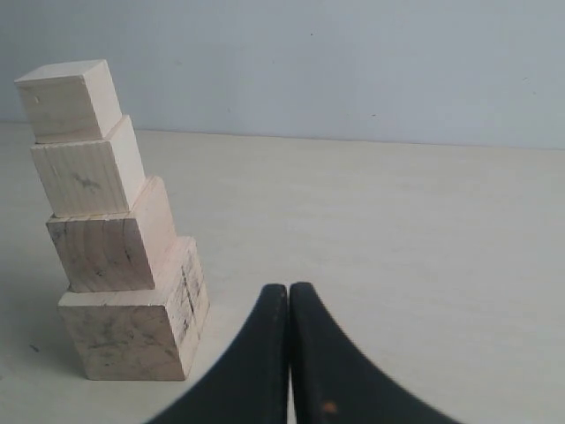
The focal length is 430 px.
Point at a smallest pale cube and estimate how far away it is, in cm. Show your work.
Position in the image: (69, 99)
Opposite edges: (59, 63), (78, 140)
Apparent span = √((78 - 59)² + (140 - 63)²) = 79 px
Real span ≈ 4.8 cm
Depth = focal length × real span / apparent span = 430 × 4.8 / 79 = 26.1 cm
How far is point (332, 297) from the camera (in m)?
0.40
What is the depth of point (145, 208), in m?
0.30
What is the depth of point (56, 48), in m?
0.79
